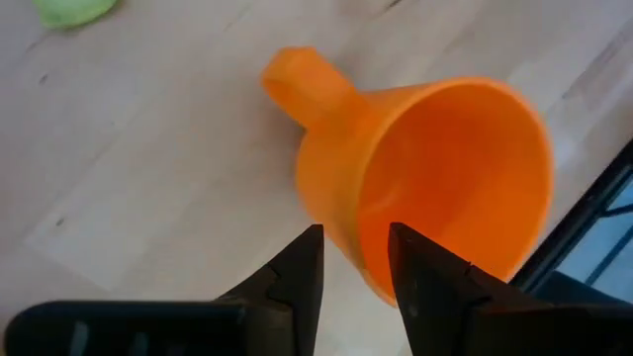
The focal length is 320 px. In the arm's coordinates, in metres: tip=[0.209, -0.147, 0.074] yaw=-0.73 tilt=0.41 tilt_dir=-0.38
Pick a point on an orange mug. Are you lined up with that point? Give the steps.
Orange mug: at (425, 156)
Where the gripper would land: (349, 237)
Offset right in the image ≈ 0.065 m
Offset up in the image ≈ 0.019 m
Image right, in the arm's axes = (cos(yaw), sin(yaw)) = (cos(-0.73), sin(-0.73)) = (0.745, -0.667)
Image up, in the arm's axes = (-sin(yaw), cos(yaw)) = (0.667, 0.745)
Move = offset right · image right + offset up · image up = 0.065 · (0.745, -0.667) + 0.019 · (0.667, 0.745) = (0.061, -0.029) m
New position = tip + move = (0.209, -0.147) + (0.061, -0.029) = (0.270, -0.176) m
Distance to move = √(0.061² + (-0.029)²) = 0.068 m
Lined up (within 0.02 m)? 0.068 ≥ 0.02, so no
